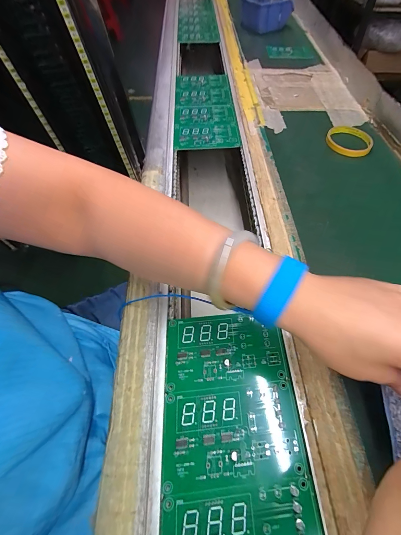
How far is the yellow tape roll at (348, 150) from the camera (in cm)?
47.4
